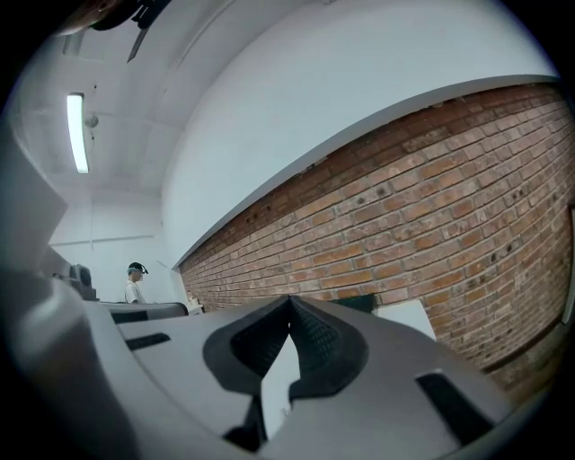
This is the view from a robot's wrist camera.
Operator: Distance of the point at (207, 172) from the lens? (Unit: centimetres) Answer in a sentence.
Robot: The depth of the point at (207, 172) is 92cm.
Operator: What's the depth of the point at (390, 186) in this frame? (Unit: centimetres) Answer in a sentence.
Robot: The z-distance from the camera to the point at (390, 186) is 45cm.
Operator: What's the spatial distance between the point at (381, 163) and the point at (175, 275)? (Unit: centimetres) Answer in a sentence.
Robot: Measured point to point, the point at (381, 163) and the point at (175, 275) are 312cm apart.
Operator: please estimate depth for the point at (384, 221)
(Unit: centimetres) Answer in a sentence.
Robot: The camera's distance to the point at (384, 221) comes out to 47cm.
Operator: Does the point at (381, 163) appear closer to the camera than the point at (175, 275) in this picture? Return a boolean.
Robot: True
